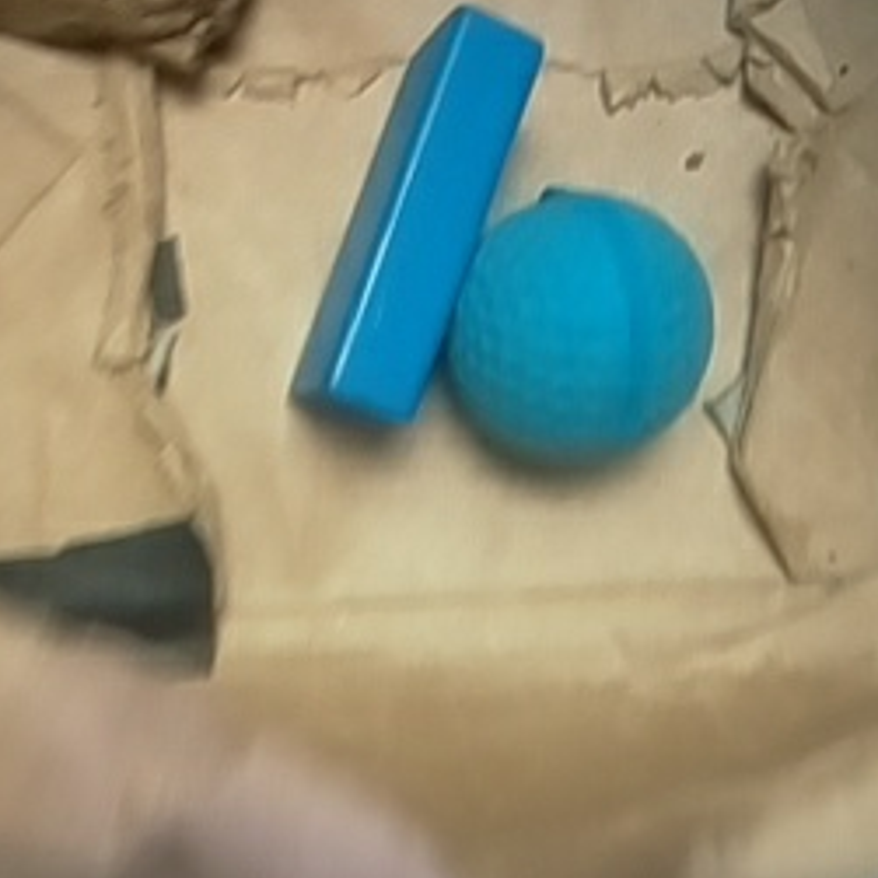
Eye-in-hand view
Question: If the image were wrongly displayed as its mirror image, which way would one look from the blue block seen at column 414, row 215 to find the teal ball, right or left?
Answer: left

Question: Suppose a straight sweep across the picture passes the blue block seen at column 414, row 215 and then the teal ball. Does it end on the right or left side?
Answer: right

